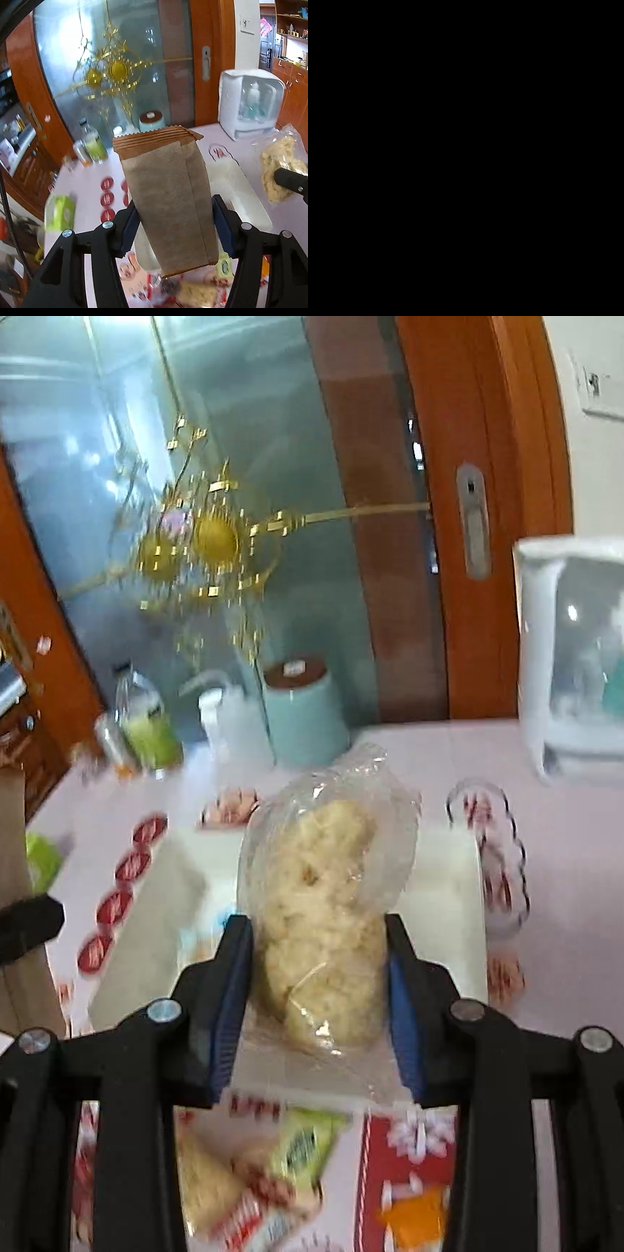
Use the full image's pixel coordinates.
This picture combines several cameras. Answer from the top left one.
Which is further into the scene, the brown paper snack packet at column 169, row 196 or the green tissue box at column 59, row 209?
green tissue box
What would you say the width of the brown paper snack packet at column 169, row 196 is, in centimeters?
5.1
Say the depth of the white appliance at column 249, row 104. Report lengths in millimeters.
481
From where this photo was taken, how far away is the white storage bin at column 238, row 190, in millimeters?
406
